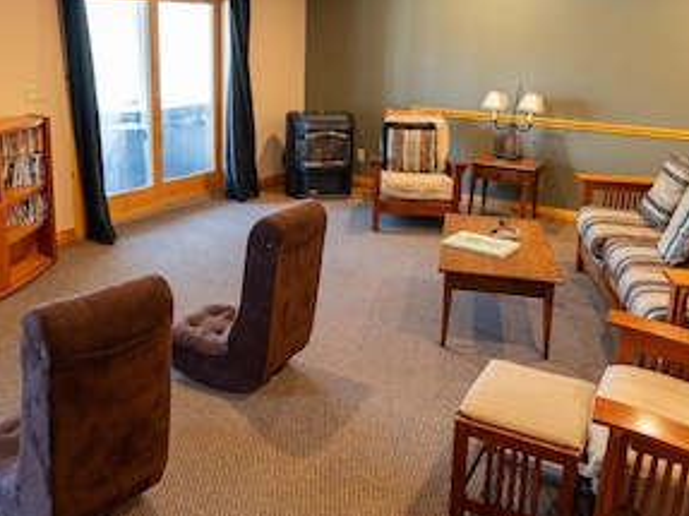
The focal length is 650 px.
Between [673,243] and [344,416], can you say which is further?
[673,243]

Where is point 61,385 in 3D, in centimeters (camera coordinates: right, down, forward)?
(-77, 33, 178)

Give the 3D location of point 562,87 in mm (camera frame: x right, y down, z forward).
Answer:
(1834, -1464, 5448)

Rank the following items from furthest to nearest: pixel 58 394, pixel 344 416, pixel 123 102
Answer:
pixel 123 102
pixel 344 416
pixel 58 394

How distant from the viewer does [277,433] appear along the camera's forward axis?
8.97 ft

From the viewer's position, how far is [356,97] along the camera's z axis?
6464 millimetres

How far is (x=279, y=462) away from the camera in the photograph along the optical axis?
257 centimetres

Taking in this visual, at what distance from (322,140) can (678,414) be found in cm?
431

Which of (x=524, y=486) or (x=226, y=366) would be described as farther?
(x=226, y=366)

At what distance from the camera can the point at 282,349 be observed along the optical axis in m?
2.99

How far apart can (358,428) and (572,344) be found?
1410mm

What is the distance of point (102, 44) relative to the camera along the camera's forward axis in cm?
470

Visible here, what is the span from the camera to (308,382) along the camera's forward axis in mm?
3107

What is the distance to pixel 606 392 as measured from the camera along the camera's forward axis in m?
2.30

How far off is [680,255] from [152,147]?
3989 millimetres

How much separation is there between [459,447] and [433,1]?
4.64 meters

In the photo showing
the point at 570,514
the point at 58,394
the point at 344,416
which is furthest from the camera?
the point at 344,416

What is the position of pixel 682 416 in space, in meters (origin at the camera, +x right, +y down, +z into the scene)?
(1.05, 0.48, 2.20)

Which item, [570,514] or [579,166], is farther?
[579,166]

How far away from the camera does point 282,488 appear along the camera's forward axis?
7.99ft

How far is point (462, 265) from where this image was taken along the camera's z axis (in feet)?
11.0

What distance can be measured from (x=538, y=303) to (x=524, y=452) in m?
2.10

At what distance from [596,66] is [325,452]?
4.12 meters
